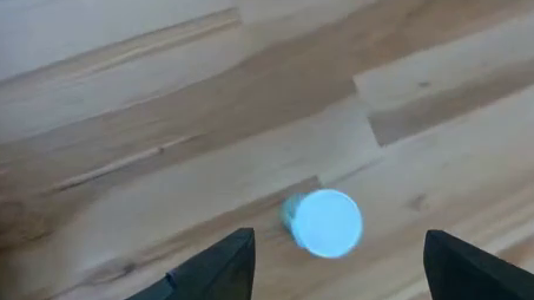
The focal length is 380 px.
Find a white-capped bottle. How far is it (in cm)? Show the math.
Location: (322, 222)
Edges: (321, 189), (321, 256)
Span in the image = 256 - 189 = 67 px
Physical span ~ 2.6 cm
Distance = focal length * physical span / span in the image = 380 * 2.6 / 67 = 14.7 cm
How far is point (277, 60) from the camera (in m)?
0.206
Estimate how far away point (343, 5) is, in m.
0.214
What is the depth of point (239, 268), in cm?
8.7
